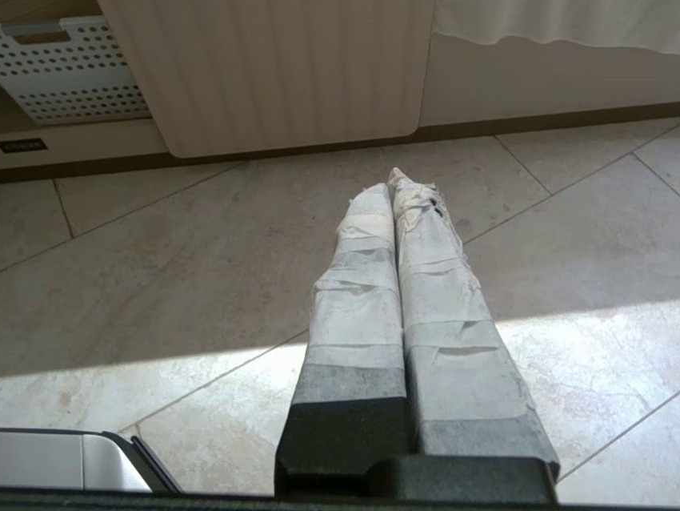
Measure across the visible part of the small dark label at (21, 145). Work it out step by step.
Actual size ≈ 7.0 cm
Opposite edges: (0, 147), (44, 143)
Apparent size = √((44 − 0)² + (147 − 143)²) = 44 px
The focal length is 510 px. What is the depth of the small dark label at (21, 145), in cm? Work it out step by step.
Distance = focal length × actual size / apparent size = 510 × 7.0 / 44 = 81.1 cm
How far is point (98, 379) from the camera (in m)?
0.699
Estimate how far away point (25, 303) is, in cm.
76.4
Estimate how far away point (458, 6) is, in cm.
65.2
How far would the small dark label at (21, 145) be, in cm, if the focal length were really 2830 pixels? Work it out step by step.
Distance = focal length × actual size / apparent size = 2830 × 7.0 / 44 = 450.2 cm
